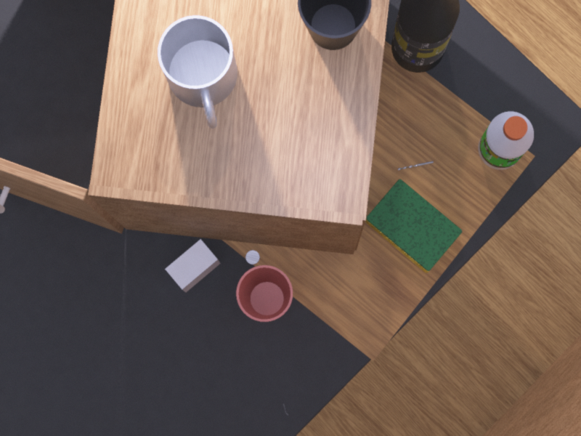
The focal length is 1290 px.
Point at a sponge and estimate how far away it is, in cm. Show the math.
Pixel: (413, 226)
Opposite edges: (381, 199), (444, 252)
Apparent size = sqrt((444 - 381)**2 + (252 - 199)**2) = 82 px
Real size ~ 11.3 cm
Depth = focal length * real size / apparent size = 1290 * 11.3 / 82 = 177.8 cm
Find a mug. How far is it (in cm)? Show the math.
Pixel: (198, 62)
Opposite edges: (175, 95), (229, 36)
Apparent size = sqrt((229 - 175)**2 + (95 - 36)**2) = 80 px
Real size ~ 9.1 cm
Depth = focal length * real size / apparent size = 1290 * 9.1 / 80 = 146.7 cm
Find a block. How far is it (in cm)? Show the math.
Pixel: (192, 266)
Opposite edges: (175, 281), (210, 251)
Apparent size = sqrt((210 - 175)**2 + (281 - 251)**2) = 46 px
Real size ~ 6.1 cm
Depth = focal length * real size / apparent size = 1290 * 6.1 / 46 = 171.1 cm
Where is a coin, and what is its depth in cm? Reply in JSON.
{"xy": [252, 257], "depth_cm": 179.0}
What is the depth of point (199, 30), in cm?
147.4
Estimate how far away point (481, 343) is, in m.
2.48
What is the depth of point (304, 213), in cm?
148.7
